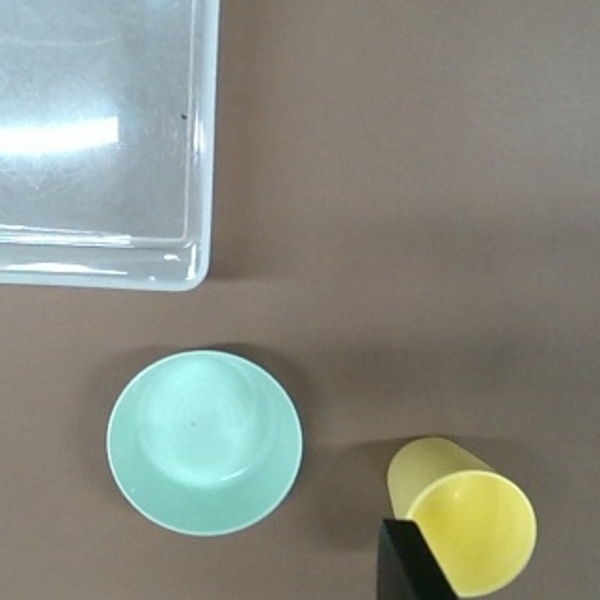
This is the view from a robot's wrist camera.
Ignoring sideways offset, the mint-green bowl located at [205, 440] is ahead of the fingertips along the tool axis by 31.6 cm.
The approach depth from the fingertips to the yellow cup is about 28.3 cm.
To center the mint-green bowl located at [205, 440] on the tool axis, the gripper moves 0.1 cm right and 6.6 cm down.
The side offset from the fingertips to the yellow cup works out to 17.3 cm right.
